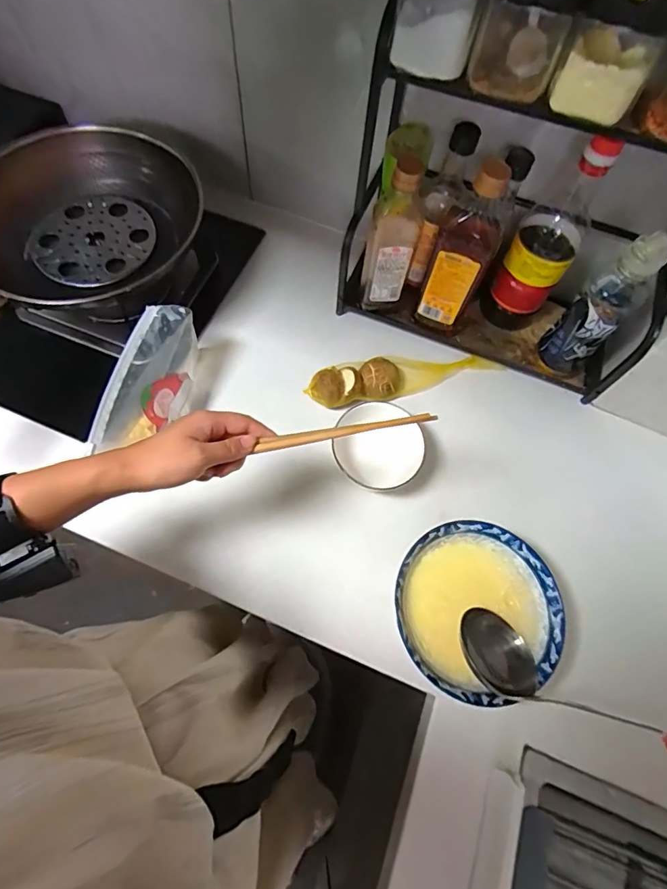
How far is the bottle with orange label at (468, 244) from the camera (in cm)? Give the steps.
Opposite edges: (504, 162), (427, 327)
Actual size ~ 23.9 cm
Size in pixels = sqrt((504 - 427)**2 + (327 - 162)**2) = 182 px
Focal length ~ 470 px
Depth = focal length * actual size / size in pixels = 470 * 23.9 / 182 = 61.7 cm
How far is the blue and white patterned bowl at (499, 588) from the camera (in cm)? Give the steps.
Opposite edges: (479, 521), (479, 707)
Actual size ~ 21.3 cm
Size in pixels = 707 - 521 = 186 px
Depth = focal length * actual size / size in pixels = 470 * 21.3 / 186 = 53.8 cm
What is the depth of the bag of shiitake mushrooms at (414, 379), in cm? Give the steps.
Opposite edges: (305, 394), (493, 362)
Actual size ~ 27.4 cm
Size in pixels = sqrt((493 - 305)**2 + (394 - 362)**2) = 191 px
Depth = focal length * actual size / size in pixels = 470 * 27.4 / 191 = 67.4 cm
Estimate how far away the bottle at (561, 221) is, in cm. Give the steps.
Opposite edges: (600, 136), (503, 327)
Actual size ~ 28.1 cm
Size in pixels = sqrt((600 - 503)**2 + (327 - 136)**2) = 214 px
Depth = focal length * actual size / size in pixels = 470 * 28.1 / 214 = 61.7 cm
